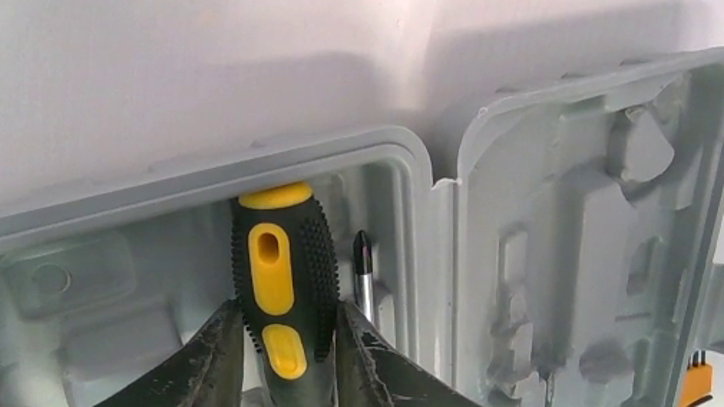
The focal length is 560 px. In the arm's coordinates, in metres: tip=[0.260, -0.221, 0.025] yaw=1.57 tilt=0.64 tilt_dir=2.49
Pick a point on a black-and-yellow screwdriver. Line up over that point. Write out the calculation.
Black-and-yellow screwdriver: at (271, 261)
Where the gripper would land: (288, 316)
Gap right in the image ≈ -0.008 m
Gap up in the image ≈ 0.021 m
Image right, in the arm's axes = (cos(yaw), sin(yaw)) = (cos(1.57), sin(1.57)) = (0.001, 1.000)
Image up, in the arm's axes = (-sin(yaw), cos(yaw)) = (-1.000, 0.001)
Move = gap right × image right + gap up × image up = -0.008 × (0.001, 1.000) + 0.021 × (-1.000, 0.001) = (-0.021, -0.008) m
Target = tip + move = (0.260, -0.221) + (-0.021, -0.008) = (0.239, -0.229) m
Distance to move = √((-0.021)² + (-0.008)²) = 0.022 m
Lined up already (within 0.02 m)? 0.022 ≥ 0.02, so no
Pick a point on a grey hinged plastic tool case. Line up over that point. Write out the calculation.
Grey hinged plastic tool case: at (121, 189)
Where the gripper would land: (288, 316)
Gap right in the image ≈ -0.039 m
Gap up in the image ≈ 0.041 m
Image right, in the arm's axes = (cos(yaw), sin(yaw)) = (cos(1.57), sin(1.57)) = (0.001, 1.000)
Image up, in the arm's axes = (-sin(yaw), cos(yaw)) = (-1.000, 0.001)
Move = gap right × image right + gap up × image up = -0.039 × (0.001, 1.000) + 0.041 × (-1.000, 0.001) = (-0.041, -0.039) m
Target = tip + move = (0.260, -0.221) + (-0.041, -0.039) = (0.219, -0.260) m
Distance to move = √((-0.041)² + (-0.039)²) = 0.057 m
Lined up already (within 0.02 m)? 0.057 ≥ 0.02, so no
